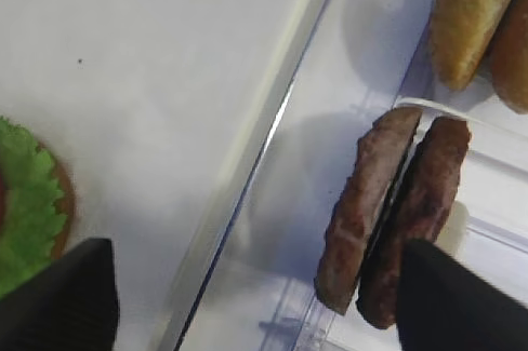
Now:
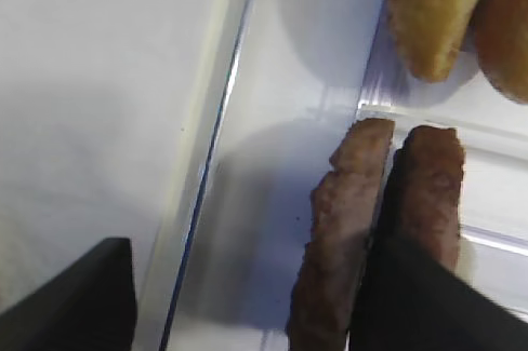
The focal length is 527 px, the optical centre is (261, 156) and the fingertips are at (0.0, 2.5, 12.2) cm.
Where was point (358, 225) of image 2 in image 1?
[389, 163]
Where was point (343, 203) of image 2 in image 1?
[381, 147]
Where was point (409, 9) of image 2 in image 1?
[445, 26]
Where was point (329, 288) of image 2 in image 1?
[362, 203]
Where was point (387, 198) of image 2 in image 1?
[412, 164]
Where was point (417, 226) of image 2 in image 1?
[429, 173]
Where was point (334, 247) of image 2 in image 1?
[371, 175]
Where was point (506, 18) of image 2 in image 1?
[514, 44]
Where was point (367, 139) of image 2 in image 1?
[401, 114]
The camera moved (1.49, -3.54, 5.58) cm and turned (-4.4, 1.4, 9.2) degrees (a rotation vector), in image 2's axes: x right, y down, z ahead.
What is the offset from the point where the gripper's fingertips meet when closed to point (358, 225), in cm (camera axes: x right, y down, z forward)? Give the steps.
Same point in image 1: (389, 163)
Lens distortion: small
Without the rotation = (389, 163) rotated by (4.4, -1.4, -9.2) degrees = (372, 103)
Disparity in y = 103 - 225 = -122 px
Pixels from centre = 103 - 156 = -53 px
Depth = (focal length · move down - pixels from centre · move ahead) / disparity = (527 · (-3.54) - (-53) · 5.58) / (-122) = (-1865.58 - (-295.74)) / (-122) = -1569.84 / (-122) = 12.9 cm
Right of the camera = (x - centre x) · depth / focal length = (358 - 261) · 12.9 / 527 = 2.4 cm
Down from the camera = (y - centre y) · depth / focal length = (225 - 156) · 12.9 / 527 = 1.7 cm
From the fingertips = (right, down, depth) - fingertips = (2.4, 1.7, 12.9) - (0.0, 2.5, 12.2) = (2.4, -0.8, 0.7) cm
Would the fingertips close on that exact spot? maybe
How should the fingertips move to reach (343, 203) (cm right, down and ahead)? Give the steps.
Same point in image 1: (381, 147)
Lens distortion: small
Without the rotation = (381, 147) rotated by (4.4, -1.4, -9.2) degrees = (362, 89)
Disparity in y = 89 - 203 = -114 px
Pixels from centre = 89 - 156 = -67 px
Depth = (focal length · move down - pixels from centre · move ahead) / disparity = (527 · (-3.54) - (-67) · 5.58) / (-114) = (-1865.58 - (-373.86)) / (-114) = -1491.72 / (-114) = 13.1 cm
Right of the camera = (x - centre x) · depth / focal length = (343 - 261) · 13.1 / 527 = 2.0 cm
Down from the camera = (y - centre y) · depth / focal length = (203 - 156) · 13.1 / 527 = 1.2 cm
From the fingertips = (right, down, depth) - fingertips = (2.0, 1.2, 13.1) - (0.0, 2.5, 12.2) = (2.0, -1.3, 0.9) cm
Would the fingertips close on that exact spot? maybe
